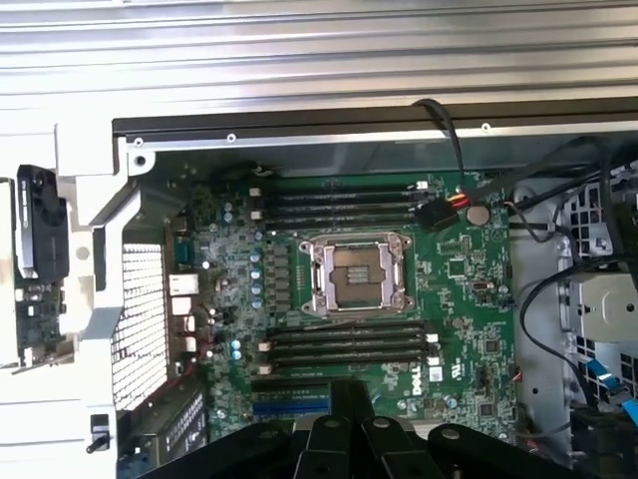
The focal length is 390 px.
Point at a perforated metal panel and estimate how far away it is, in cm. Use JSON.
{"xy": [140, 309], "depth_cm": 27.7}
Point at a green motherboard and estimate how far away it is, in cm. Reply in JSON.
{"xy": [458, 298], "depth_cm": 36.1}
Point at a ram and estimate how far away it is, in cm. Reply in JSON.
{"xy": [344, 347], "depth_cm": 35.8}
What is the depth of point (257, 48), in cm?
38.1
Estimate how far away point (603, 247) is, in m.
0.324
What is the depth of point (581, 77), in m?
0.373
